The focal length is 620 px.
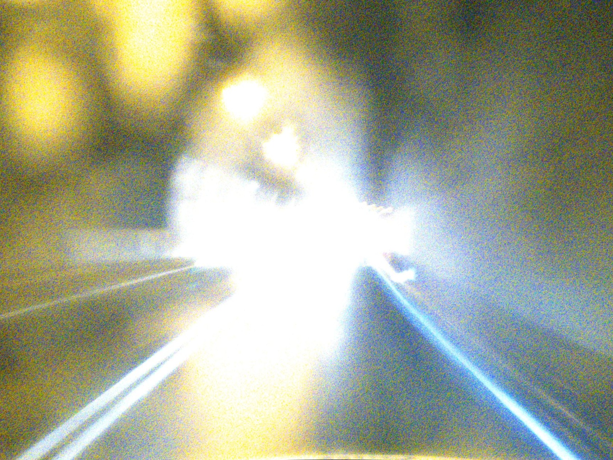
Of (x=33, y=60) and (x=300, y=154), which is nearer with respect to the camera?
(x=33, y=60)

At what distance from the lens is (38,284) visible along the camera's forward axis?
16192 mm

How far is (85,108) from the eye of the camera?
18.8 metres

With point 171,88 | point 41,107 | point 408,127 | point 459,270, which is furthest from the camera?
point 408,127

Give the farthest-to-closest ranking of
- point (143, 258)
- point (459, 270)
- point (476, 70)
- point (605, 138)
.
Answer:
point (143, 258) > point (459, 270) > point (476, 70) > point (605, 138)

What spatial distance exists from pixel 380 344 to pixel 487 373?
80.0 inches

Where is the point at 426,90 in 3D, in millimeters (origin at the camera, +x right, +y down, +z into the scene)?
(3075, -3415, 15762)

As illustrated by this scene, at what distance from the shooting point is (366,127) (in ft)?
74.1

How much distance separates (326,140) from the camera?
2632cm

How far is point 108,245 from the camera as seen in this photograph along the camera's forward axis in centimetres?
2370

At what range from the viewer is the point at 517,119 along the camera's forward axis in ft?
34.0

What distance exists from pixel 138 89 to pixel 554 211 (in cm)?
1144

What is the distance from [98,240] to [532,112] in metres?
17.9

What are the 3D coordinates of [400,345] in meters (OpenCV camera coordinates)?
(1.21, 1.42, 7.95)

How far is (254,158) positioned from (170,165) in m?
7.21

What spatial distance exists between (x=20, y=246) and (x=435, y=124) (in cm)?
1289

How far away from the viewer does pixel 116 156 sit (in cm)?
2619

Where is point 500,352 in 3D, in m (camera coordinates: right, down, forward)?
(2.23, 1.33, 7.01)

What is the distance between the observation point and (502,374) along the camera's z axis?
6429mm

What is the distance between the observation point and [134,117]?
2062 cm

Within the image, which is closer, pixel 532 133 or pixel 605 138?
pixel 605 138

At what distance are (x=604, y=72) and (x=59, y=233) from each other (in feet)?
63.8

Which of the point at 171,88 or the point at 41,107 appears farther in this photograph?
the point at 41,107
